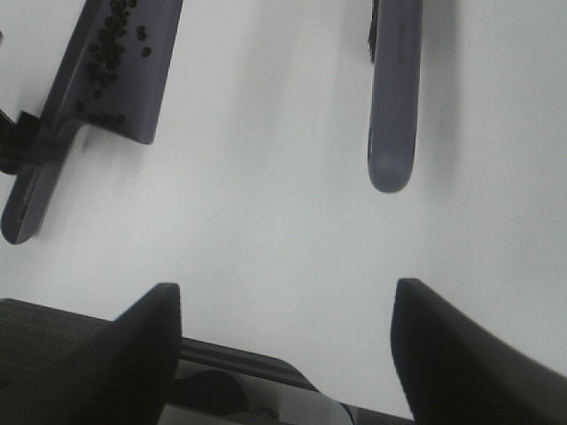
1. At what distance from the camera does the brush handle at (394, 116) appear in cm? No need to be exact. Answer in a sentence.
The camera is 27cm from the brush handle at (394, 116).
2. At what distance from the camera does the dustpan at (116, 72) appear in cm? No need to be exact. Tell me briefly.
46cm.
3. What's the camera depth reading for the spot at pixel (67, 175) in cm? No need to be exact. Tell me briefly.
Maybe 47cm.
4. Can you tell if the spot at pixel (268, 205) is more than 20cm away from the camera?
yes
5. Find the distance between the spot at pixel (135, 401) and the camera. I need it in cm. No need to be exact. Tell me briefly.
9cm.
6. Estimate the camera's range to the spot at pixel (311, 215). I need it in cm. No need to be exact. Tell me briefly.
Estimated at 40cm.
